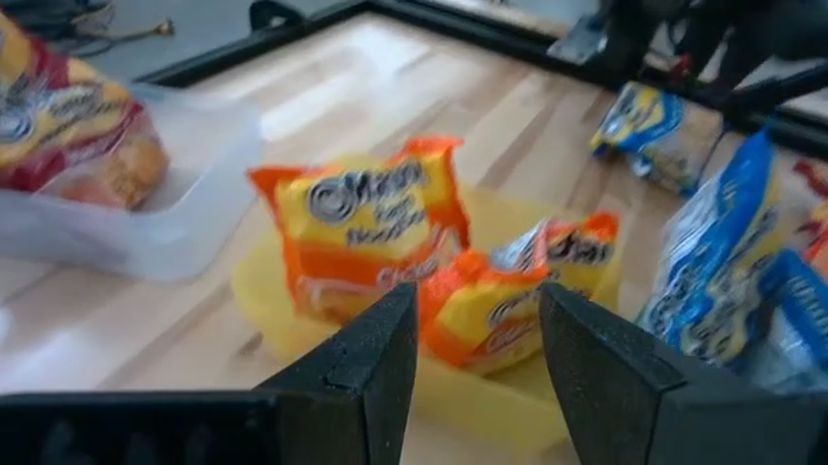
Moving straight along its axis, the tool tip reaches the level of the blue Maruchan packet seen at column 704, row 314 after 53 millimeters.
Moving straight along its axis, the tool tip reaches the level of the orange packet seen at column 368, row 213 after 106 millimeters.
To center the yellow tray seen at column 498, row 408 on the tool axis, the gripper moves 15 millimeters right and 87 millimeters down.
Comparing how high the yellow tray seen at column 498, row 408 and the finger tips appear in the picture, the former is lower.
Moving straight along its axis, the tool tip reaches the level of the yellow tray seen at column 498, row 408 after 58 millimeters.
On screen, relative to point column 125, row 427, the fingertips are higher.
